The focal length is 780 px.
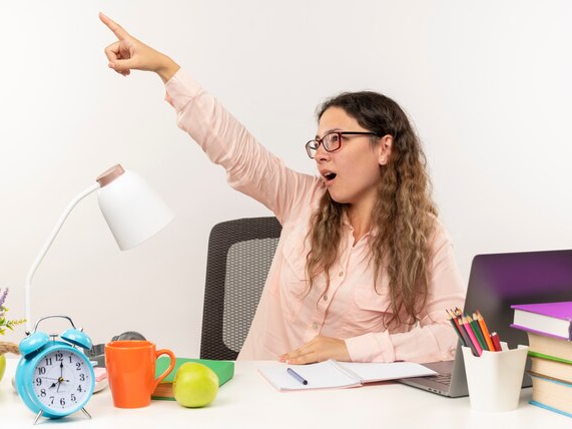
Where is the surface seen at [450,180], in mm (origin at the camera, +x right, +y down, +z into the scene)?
(681, -139, 3218)

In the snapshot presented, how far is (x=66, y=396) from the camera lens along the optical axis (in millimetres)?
1347

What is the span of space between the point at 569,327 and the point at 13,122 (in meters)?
2.27

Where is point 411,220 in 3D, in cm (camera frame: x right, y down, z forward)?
(37, 2, 228)

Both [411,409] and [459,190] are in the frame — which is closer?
[411,409]

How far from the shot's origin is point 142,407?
1.42 metres

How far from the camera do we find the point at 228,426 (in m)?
1.32

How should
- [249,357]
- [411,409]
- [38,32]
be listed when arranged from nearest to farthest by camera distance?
1. [411,409]
2. [249,357]
3. [38,32]

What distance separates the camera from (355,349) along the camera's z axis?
178 centimetres

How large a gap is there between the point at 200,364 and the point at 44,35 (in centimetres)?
186

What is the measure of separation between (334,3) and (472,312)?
1.99m

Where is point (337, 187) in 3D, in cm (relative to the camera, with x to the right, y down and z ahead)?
(15, -8, 230)

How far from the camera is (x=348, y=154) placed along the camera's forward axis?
2295 mm

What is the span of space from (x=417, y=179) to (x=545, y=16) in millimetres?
1352

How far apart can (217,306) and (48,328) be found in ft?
3.16

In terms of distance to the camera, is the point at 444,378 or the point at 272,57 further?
the point at 272,57

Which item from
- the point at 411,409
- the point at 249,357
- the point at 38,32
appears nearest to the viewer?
the point at 411,409

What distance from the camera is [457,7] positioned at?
10.6 feet

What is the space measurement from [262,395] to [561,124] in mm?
2293

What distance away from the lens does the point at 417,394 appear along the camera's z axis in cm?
153

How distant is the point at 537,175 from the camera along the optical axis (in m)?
3.30

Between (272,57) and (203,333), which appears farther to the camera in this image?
(272,57)

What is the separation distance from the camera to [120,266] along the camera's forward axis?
3.02 metres
